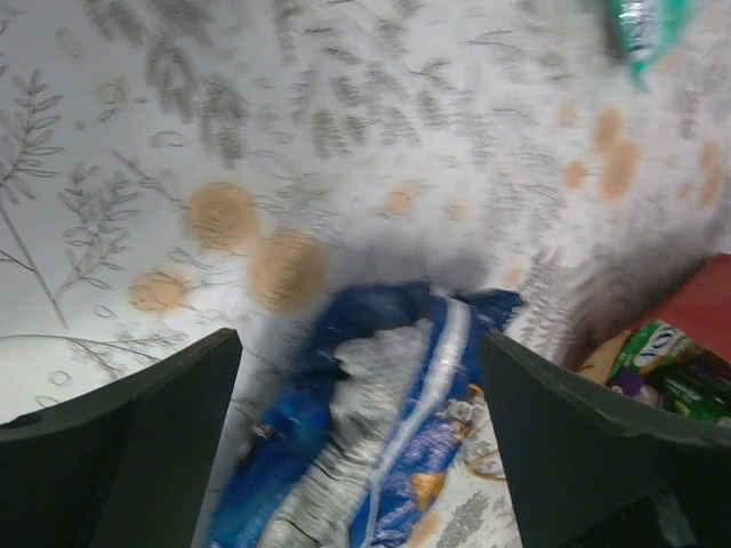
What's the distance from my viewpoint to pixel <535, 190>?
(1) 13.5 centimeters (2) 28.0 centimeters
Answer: 2
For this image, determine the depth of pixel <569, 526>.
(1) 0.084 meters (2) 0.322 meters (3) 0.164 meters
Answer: 1
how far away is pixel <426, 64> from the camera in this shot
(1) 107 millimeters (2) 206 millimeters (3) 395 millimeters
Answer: 2
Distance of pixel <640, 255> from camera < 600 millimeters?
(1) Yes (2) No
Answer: 1
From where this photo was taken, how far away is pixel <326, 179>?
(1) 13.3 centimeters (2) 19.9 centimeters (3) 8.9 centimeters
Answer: 2
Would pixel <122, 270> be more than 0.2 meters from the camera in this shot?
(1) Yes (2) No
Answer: 2
